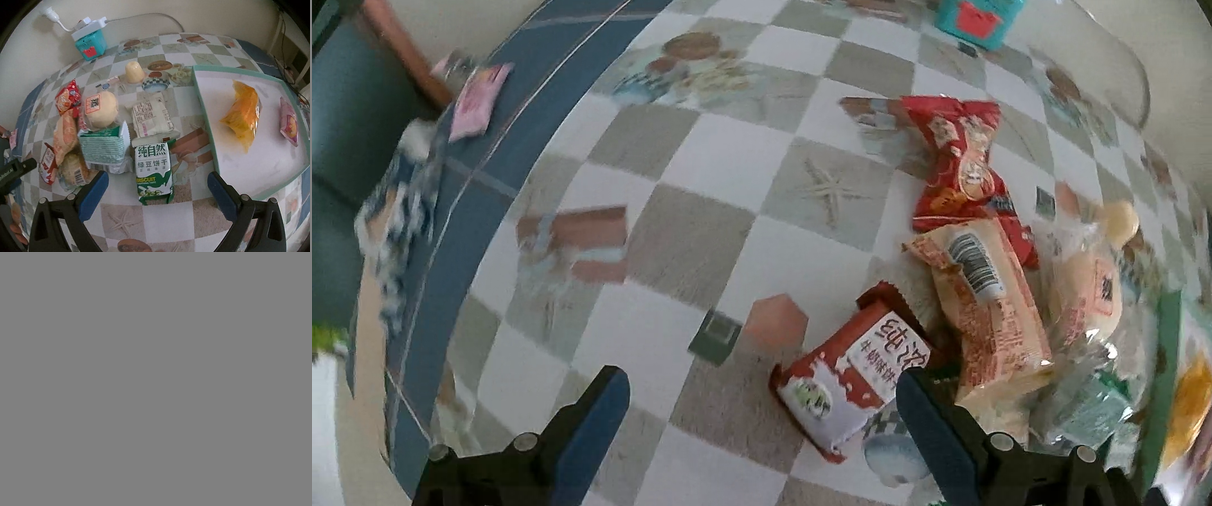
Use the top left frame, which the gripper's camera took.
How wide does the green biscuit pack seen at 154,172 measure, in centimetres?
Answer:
4 centimetres
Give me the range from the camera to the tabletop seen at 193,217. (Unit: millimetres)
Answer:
125 millimetres
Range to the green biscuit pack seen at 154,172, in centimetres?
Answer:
13 centimetres
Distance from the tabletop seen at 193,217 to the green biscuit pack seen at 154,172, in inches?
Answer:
3 inches
